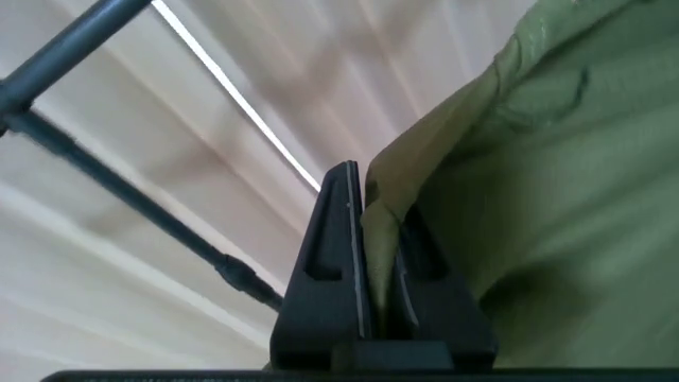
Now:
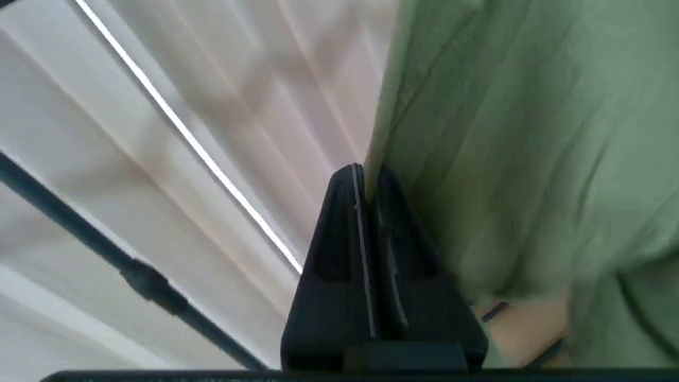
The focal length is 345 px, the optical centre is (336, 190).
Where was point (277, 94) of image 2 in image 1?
[345, 74]
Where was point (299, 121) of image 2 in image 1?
[368, 100]
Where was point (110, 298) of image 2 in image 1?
[198, 269]
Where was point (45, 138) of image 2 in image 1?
[133, 133]
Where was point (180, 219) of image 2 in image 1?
[254, 198]
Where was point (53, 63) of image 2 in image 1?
[135, 62]
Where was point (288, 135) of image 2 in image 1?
[356, 114]
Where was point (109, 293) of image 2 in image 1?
[197, 265]
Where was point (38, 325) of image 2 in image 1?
[143, 290]
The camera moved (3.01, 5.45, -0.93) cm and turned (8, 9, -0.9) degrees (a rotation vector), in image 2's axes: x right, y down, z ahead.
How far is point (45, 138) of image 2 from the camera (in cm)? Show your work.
In image 1: (133, 133)
Lens distortion: small
Without the rotation = (133, 133) rotated by (-8, -9, 0.9) degrees = (56, 174)
Parallax in y = 174 − 138 = 36 px
Pixels from centre = 174 − 190 = -16 px
Depth = (focal length × move down − pixels from centre × move ahead) ÷ parallax = (345 × 5.45 − (-16) × (-0.93)) ÷ 36 = (1880.25 − 14.88) ÷ 36 = 1865.37 ÷ 36 = 51.8 cm
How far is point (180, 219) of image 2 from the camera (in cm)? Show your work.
In image 1: (254, 198)
Lens distortion: small
Without the rotation = (254, 198) rotated by (-8, -9, 0.9) degrees = (192, 247)
Parallax in y = 247 − 219 = 28 px
Pixels from centre = 247 − 190 = 57 px
Depth = (focal length × move down − pixels from centre × move ahead) ÷ parallax = (345 × 5.45 − 57 × (-0.93)) ÷ 28 = (1880.25 − (-53.01)) ÷ 28 = 1933.26 ÷ 28 = 69.0 cm
